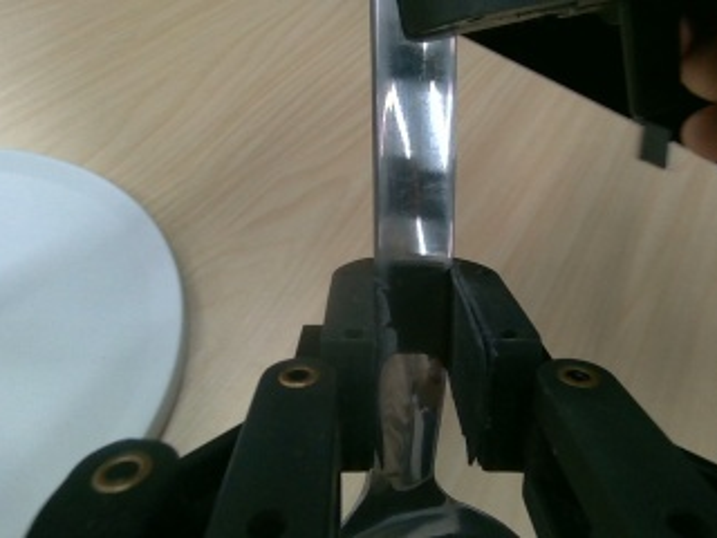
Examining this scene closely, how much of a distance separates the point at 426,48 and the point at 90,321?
0.185 meters

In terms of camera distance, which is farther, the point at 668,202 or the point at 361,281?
the point at 668,202

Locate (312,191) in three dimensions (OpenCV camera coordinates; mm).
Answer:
(-26, -44, 279)

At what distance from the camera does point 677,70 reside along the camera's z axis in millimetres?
130

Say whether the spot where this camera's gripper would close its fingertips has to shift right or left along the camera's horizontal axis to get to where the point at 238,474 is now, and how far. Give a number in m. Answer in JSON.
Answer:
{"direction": "left", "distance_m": 0.024}

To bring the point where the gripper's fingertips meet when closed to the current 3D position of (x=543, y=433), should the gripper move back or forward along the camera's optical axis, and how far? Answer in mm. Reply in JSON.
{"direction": "back", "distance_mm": 44}

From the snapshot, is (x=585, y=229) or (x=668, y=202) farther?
(x=668, y=202)

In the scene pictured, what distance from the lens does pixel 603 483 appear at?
0.051 metres

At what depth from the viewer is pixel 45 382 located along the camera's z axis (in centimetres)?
19.2

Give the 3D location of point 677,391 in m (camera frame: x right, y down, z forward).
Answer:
(0.162, 0.062, 0.243)

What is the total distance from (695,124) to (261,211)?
0.197m

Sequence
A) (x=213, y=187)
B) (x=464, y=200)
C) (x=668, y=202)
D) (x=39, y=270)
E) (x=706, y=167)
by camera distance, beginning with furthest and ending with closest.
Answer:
(x=706, y=167)
(x=668, y=202)
(x=464, y=200)
(x=213, y=187)
(x=39, y=270)

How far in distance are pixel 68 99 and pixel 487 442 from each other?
316mm

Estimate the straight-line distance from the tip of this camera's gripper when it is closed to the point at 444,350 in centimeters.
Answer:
2.1

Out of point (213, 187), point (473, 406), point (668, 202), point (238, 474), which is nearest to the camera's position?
point (238, 474)

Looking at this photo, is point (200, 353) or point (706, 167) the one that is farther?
point (706, 167)

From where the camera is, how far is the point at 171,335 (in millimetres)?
208

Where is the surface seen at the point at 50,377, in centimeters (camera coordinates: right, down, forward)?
(-12.2, 4.3, 19.3)

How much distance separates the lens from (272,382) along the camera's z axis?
0.225 ft

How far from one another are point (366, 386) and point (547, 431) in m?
0.026

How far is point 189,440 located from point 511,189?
23.0 centimetres

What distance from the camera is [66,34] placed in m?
0.322

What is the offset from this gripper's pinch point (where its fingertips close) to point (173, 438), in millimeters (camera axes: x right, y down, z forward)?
(-86, 61, 83)

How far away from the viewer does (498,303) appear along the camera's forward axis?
84 mm

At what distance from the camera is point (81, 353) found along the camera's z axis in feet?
0.655

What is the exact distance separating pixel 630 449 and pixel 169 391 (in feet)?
0.595

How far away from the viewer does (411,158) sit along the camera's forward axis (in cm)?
8.9
